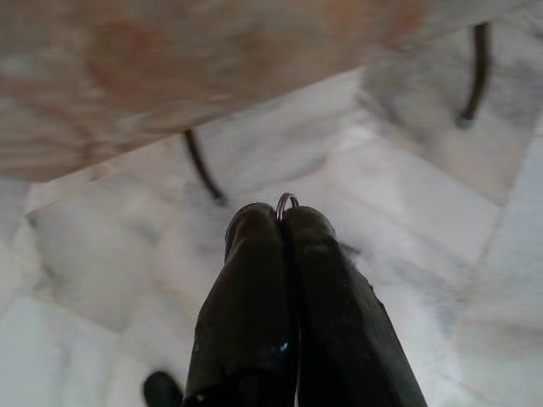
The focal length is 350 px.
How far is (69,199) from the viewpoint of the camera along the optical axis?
77.0 centimetres

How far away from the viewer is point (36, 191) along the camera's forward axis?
782 millimetres

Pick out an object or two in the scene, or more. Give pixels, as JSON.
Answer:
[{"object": "key ring", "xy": [284, 201]}]

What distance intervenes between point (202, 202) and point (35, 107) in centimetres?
40.6

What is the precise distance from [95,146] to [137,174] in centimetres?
33.5

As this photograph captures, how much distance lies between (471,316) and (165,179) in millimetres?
635

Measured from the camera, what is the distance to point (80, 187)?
30.32 inches

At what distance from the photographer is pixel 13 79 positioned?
0.282m

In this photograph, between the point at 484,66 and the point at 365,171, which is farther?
the point at 365,171

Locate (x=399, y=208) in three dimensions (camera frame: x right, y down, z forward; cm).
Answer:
(23.6, 0.9, 64.4)

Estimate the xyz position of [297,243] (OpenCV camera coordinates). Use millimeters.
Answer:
(5, 8, 72)

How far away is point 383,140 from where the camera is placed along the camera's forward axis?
2.208 feet

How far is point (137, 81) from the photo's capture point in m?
0.331

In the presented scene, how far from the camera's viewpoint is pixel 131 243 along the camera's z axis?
732 millimetres

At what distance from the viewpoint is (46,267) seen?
752 millimetres

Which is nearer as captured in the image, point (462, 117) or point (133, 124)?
point (133, 124)

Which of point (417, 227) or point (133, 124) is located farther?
point (417, 227)

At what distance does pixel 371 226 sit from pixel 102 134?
472 mm
